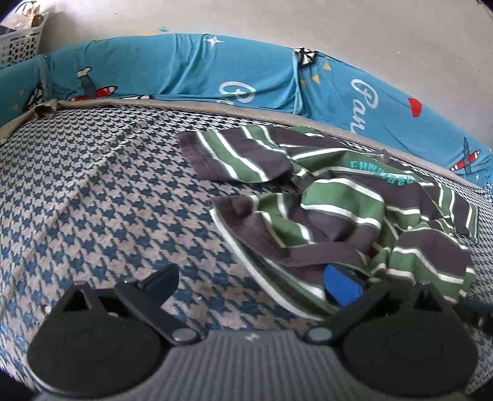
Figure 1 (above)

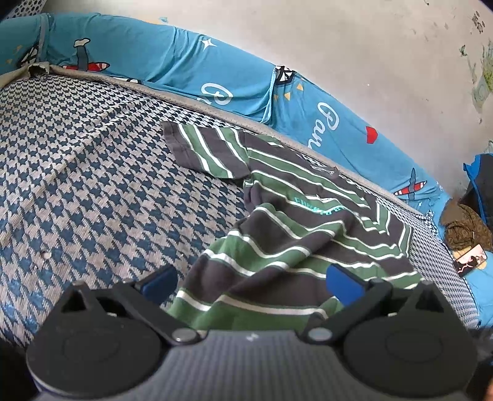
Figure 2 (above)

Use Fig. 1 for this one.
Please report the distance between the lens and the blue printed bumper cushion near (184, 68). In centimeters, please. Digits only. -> 41.3
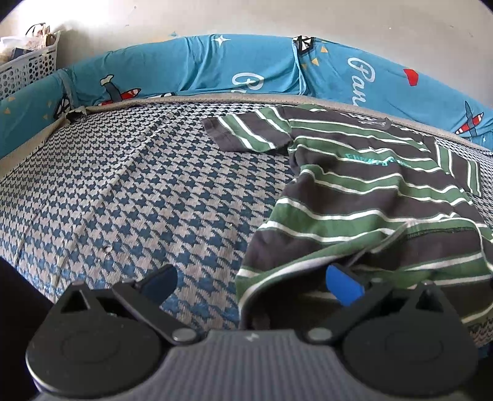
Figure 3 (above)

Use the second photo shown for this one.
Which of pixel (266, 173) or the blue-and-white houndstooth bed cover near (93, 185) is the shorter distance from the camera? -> blue-and-white houndstooth bed cover near (93, 185)
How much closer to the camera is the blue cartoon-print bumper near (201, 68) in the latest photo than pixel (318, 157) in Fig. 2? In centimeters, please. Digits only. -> 9.3
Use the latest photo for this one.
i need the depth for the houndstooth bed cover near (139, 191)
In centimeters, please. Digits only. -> 26.0
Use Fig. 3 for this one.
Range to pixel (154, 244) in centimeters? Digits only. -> 20.3
